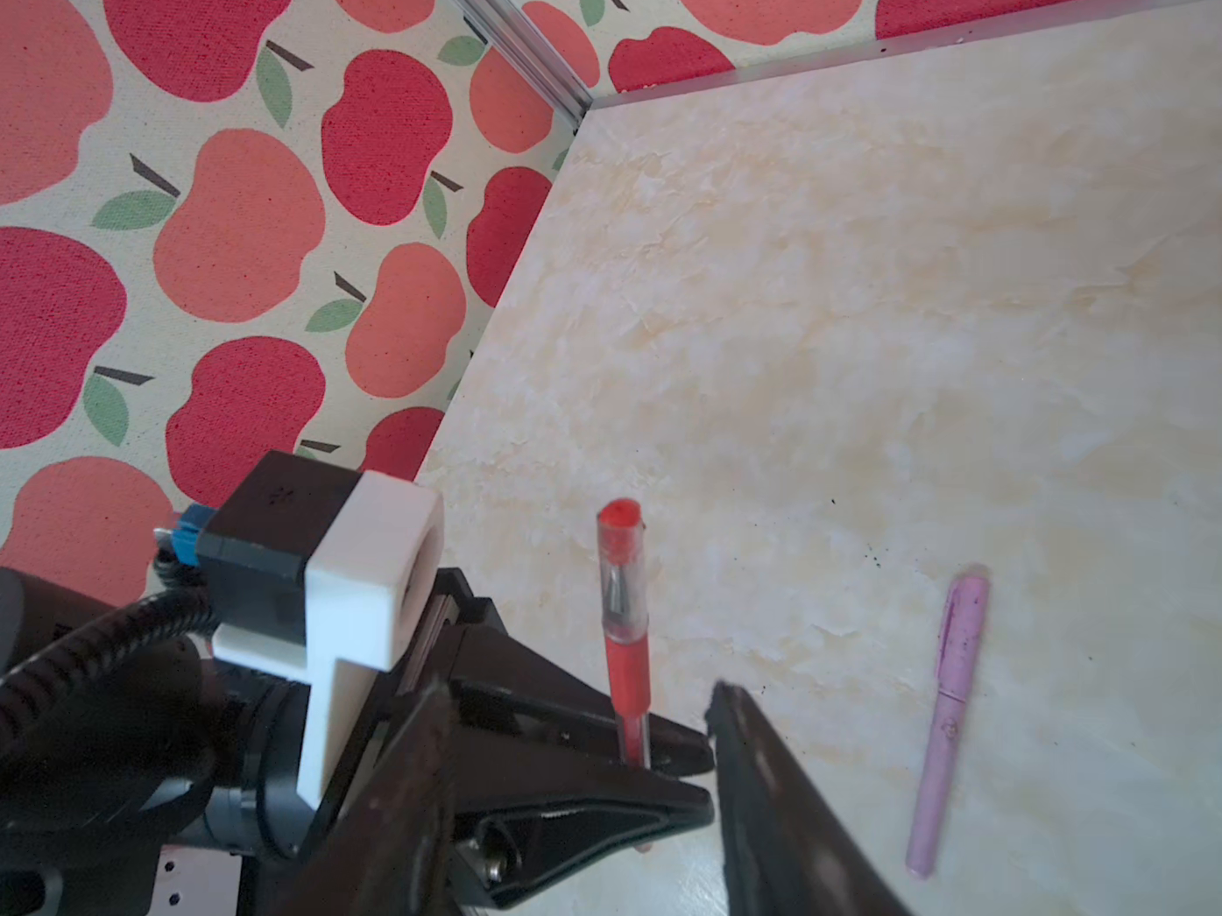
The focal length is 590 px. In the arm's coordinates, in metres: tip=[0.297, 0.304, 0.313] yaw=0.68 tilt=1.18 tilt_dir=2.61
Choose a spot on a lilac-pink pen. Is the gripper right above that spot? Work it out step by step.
Lilac-pink pen: at (967, 600)
Going straight down, the gripper lands at: (975, 763)
Gap right in the image ~ 0.021 m
Gap up in the image ~ 0.068 m
Image right, in the arm's axes = (cos(yaw), sin(yaw)) = (cos(0.68), sin(0.68)) = (0.778, 0.629)
Image up, in the arm's axes = (-sin(yaw), cos(yaw)) = (-0.629, 0.778)
Move = gap right * image right + gap up * image up = 0.021 * (0.778, 0.629) + 0.068 * (-0.629, 0.778) = (-0.026, 0.066) m
Goal = tip + move = (0.297, 0.304) + (-0.026, 0.066) = (0.271, 0.370) m
Distance to move = sqrt((-0.026)**2 + 0.066**2) = 0.071 m
Lined up (within 0.02 m)? 0.071 >= 0.02, so no
